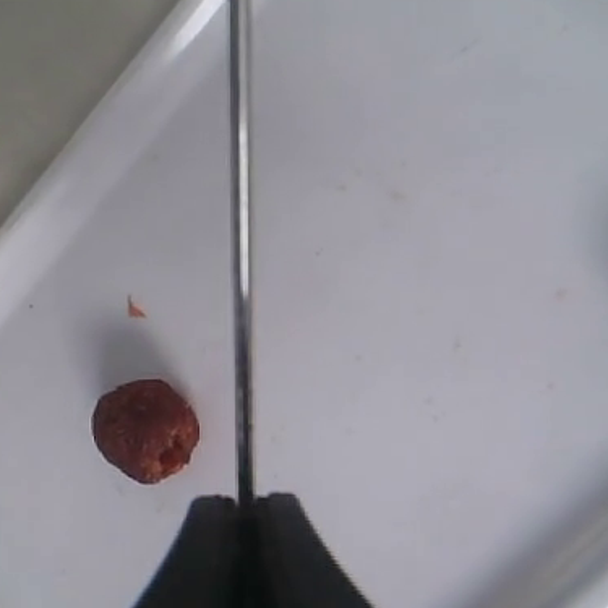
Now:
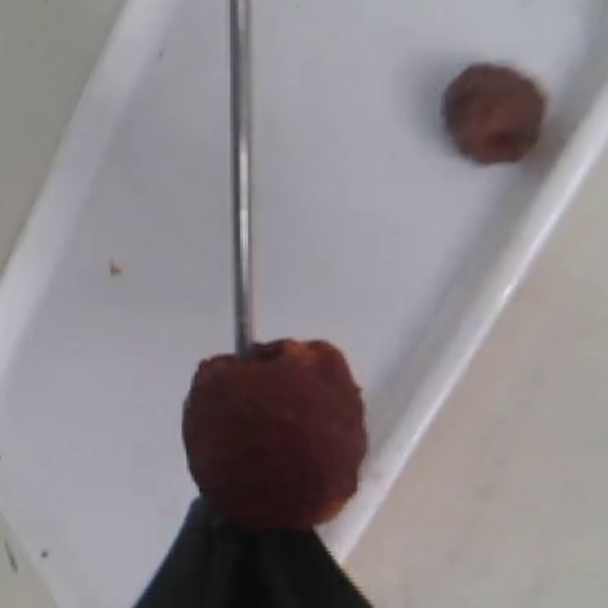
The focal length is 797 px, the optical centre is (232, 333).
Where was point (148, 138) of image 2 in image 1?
[202, 160]
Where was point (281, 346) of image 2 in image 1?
moved
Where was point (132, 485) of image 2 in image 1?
[123, 588]
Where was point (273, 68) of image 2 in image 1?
[397, 130]
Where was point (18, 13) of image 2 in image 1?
out of view
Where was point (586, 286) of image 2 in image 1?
out of view
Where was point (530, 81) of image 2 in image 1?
out of view
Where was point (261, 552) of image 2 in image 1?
on the gripper
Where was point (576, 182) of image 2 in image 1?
out of view
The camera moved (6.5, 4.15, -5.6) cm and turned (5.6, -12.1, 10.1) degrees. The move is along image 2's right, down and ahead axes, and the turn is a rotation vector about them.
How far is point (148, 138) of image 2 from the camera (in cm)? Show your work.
Same point in image 1: (202, 160)
Lens distortion: small
Without the rotation = (202, 160) rotated by (-5.6, 12.1, -10.1) degrees = (347, 232)
Disparity in x = 347 - 148 = 199 px
Pixels from centre = 347 - 232 = 115 px
Depth = (focal length × move right - pixels from centre × move ahead) / disparity = (797 × 6.5 - 115 × (-5.6)) / 199 = (5180.5 - (-644)) / 199 = 5824.5 / 199 = 29.3 cm
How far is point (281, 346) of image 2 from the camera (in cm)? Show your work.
Same point in image 1: it moved, so can't triangulate
Depth by eye ≈ 10.3 cm
